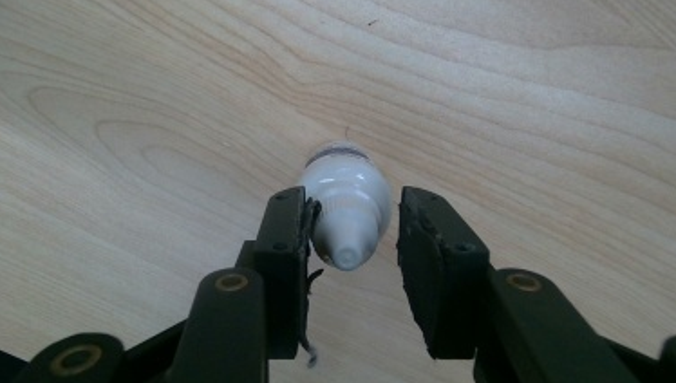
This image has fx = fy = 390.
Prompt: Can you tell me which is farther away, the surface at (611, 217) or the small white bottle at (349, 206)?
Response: The surface at (611, 217) is the farther one.

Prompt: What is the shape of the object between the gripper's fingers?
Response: It is rounded in the middle and narrows to a blunt, cone-like tip.

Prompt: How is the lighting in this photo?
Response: Soft and somewhat dim

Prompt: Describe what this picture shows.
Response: A black two-fingered gripper is positioned around a small, shiny white object on a light wood-grain surface.

